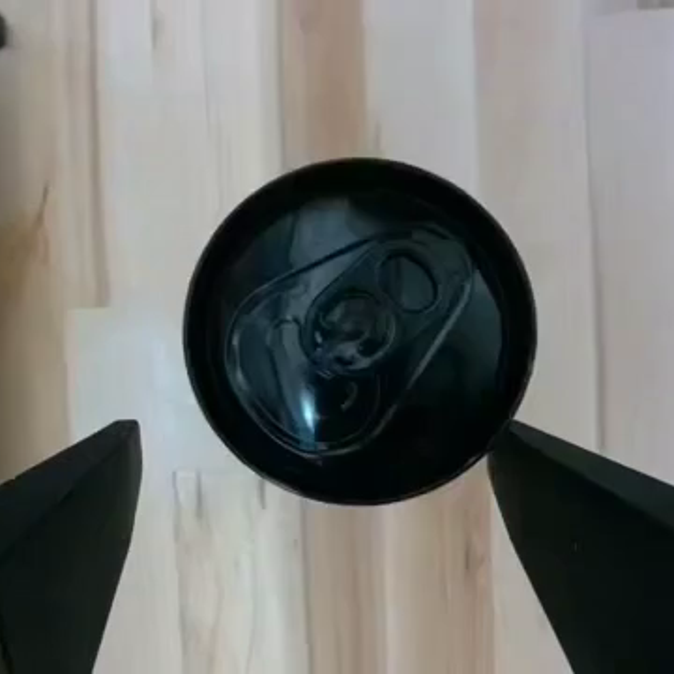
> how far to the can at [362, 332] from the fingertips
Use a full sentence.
The separation between the fingertips and the can at [362, 332] measures 2.6 centimetres.
